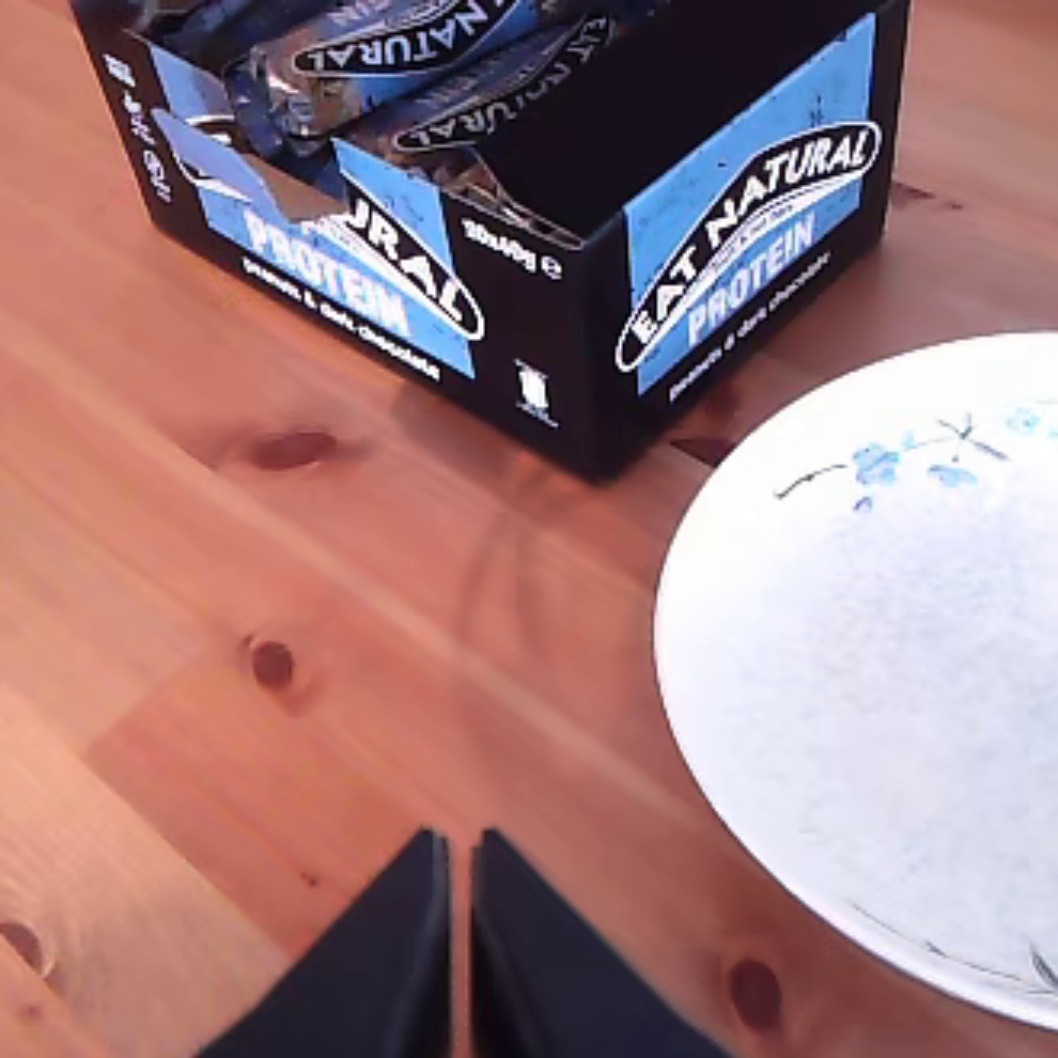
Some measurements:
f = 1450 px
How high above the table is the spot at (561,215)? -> Its height is 92 millimeters.
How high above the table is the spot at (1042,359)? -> It's 35 millimeters up.
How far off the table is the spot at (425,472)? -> It's 0 millimeters up.
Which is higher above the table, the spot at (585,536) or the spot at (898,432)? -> The spot at (898,432) is higher.
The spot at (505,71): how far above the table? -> It's 89 millimeters up.
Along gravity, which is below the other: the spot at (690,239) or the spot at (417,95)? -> It's the spot at (690,239).
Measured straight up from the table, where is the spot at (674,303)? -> Its height is 49 millimeters.
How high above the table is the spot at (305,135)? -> Its height is 87 millimeters.
